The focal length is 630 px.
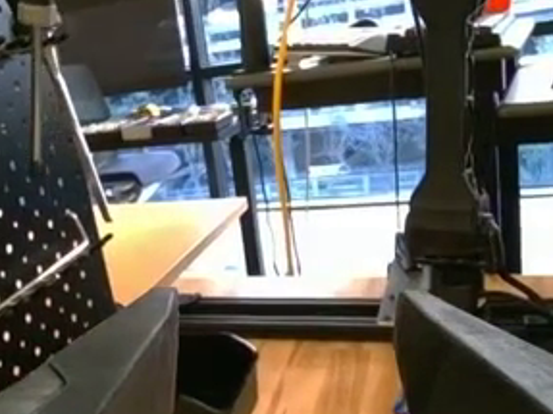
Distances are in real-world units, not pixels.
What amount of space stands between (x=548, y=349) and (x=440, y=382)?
597 millimetres

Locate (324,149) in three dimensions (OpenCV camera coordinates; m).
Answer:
(0.260, -0.325, 3.561)

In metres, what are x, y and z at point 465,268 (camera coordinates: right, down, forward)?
(0.197, 0.065, 0.681)

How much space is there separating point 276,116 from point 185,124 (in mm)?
1092

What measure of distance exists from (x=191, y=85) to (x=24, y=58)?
3140 millimetres

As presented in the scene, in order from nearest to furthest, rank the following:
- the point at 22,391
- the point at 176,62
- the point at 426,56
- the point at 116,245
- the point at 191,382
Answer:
the point at 22,391, the point at 191,382, the point at 426,56, the point at 116,245, the point at 176,62

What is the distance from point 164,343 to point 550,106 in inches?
36.42

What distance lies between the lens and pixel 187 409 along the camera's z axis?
0.455 meters

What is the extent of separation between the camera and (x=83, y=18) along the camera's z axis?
3.364 m

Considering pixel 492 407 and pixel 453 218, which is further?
pixel 453 218

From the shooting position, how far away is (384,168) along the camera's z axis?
349.8 centimetres

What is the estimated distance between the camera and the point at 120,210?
4.603 ft

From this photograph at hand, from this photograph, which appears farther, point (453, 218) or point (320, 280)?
point (320, 280)

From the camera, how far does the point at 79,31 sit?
3.383 meters

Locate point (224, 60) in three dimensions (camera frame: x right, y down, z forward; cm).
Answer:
(-29.9, -81.8, 348.3)

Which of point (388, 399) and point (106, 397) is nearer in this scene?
point (106, 397)

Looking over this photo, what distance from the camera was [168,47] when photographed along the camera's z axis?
3.393 meters

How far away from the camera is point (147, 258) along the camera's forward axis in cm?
107.7

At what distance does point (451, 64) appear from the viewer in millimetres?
627

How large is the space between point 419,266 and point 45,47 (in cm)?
50.4

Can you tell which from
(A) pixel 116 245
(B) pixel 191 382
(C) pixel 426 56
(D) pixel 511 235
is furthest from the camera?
(A) pixel 116 245

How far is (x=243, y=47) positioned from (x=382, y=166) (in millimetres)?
2449

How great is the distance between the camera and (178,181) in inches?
128.03
